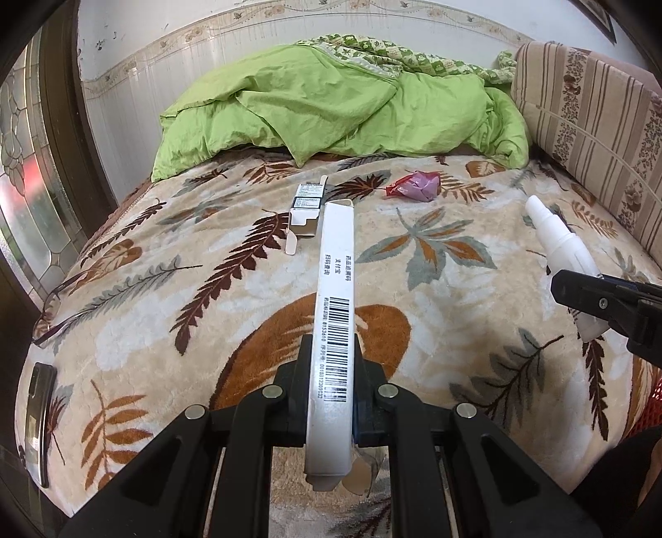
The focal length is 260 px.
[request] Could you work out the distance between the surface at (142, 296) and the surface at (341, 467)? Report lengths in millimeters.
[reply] 287 millimeters.
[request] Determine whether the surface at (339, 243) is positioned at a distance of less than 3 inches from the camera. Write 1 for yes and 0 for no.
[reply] 0
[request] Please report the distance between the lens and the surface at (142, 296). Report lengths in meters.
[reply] 0.237 meters.
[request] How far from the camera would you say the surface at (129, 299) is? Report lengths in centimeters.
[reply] 23.4 centimeters.
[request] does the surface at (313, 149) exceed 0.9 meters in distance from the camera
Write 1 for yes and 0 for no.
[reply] 0
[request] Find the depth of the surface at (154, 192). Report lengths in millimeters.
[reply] 510 millimeters.
